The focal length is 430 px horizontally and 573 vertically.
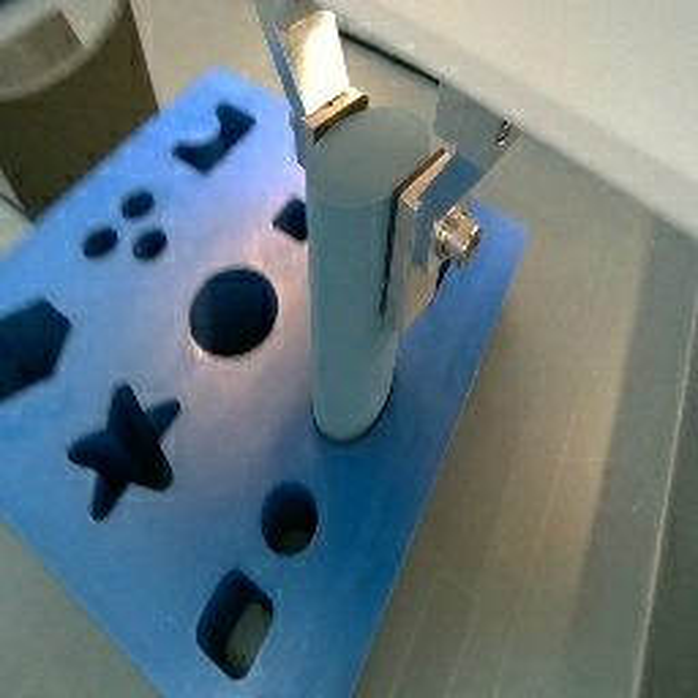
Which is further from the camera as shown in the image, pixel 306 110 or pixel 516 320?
pixel 516 320

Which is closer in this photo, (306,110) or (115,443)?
(306,110)

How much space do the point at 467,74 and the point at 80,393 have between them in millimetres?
185

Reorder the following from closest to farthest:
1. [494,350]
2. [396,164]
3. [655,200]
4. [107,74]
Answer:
[655,200] → [396,164] → [494,350] → [107,74]

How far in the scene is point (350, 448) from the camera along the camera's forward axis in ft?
0.594

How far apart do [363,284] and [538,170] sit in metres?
0.283

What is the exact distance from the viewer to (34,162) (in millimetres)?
281

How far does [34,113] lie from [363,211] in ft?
0.891

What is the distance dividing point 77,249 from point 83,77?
126 millimetres

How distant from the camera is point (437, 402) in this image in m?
0.192

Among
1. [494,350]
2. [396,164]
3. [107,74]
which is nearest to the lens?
[396,164]

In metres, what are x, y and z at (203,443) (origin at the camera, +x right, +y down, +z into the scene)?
(-0.058, 0.029, 0.179)

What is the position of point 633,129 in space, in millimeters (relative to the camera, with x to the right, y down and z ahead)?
(42, -24, 61)

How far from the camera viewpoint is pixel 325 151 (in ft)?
0.395

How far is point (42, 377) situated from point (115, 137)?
165 mm

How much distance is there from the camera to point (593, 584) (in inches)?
8.24

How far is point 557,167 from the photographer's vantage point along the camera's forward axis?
0.347 metres

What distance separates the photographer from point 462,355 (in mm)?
203

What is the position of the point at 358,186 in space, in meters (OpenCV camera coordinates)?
(0.005, -0.033, 0.113)

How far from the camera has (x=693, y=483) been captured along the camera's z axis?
0.221 m

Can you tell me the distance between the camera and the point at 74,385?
18.8 cm

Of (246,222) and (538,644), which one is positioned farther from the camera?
(246,222)

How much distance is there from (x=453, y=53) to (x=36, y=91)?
300mm
